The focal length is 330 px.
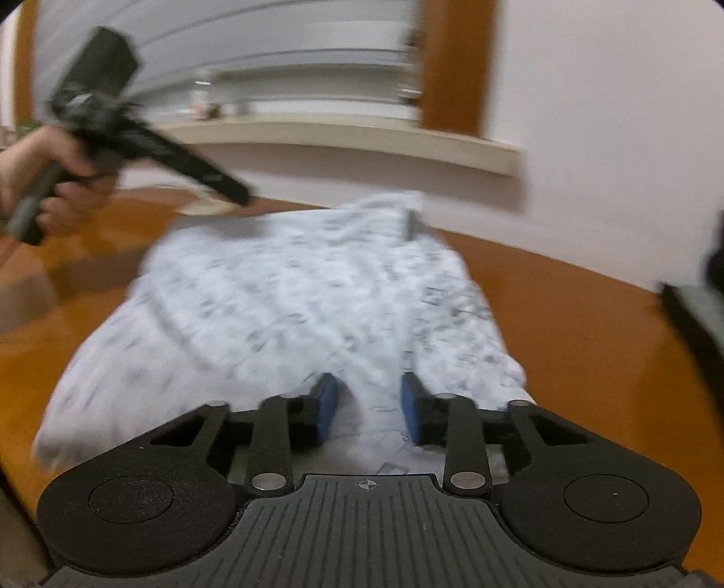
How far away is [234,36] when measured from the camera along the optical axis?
367 millimetres

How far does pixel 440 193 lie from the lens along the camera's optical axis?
36.7 cm

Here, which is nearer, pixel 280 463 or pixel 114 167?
pixel 280 463

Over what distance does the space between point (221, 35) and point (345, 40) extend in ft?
0.70

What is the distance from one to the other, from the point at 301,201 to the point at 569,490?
42.9 cm

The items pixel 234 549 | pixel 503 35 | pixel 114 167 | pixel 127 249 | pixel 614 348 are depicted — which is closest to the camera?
pixel 234 549

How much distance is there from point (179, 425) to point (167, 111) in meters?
0.63

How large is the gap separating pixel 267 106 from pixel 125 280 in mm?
360

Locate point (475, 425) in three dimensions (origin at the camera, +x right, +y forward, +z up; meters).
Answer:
(0.026, 0.078, -0.031)

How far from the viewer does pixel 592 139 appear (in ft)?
0.90

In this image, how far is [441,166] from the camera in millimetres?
350

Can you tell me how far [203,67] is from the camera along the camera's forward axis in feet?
1.32

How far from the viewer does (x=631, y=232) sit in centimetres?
30.5

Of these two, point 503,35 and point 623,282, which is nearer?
point 503,35

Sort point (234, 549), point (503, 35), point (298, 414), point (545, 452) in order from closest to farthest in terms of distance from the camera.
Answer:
point (234, 549) → point (545, 452) → point (298, 414) → point (503, 35)

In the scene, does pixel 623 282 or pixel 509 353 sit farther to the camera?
pixel 623 282

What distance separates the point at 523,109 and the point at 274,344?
0.33 meters

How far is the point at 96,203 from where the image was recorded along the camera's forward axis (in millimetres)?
186

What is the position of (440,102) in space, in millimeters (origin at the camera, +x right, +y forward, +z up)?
(74, 310, 209)

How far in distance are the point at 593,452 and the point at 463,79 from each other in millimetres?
347

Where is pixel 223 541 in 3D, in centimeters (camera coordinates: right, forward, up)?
(-2.2, 3.9, -3.7)

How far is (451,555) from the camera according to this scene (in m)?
0.04

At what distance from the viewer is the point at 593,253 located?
1.102 ft
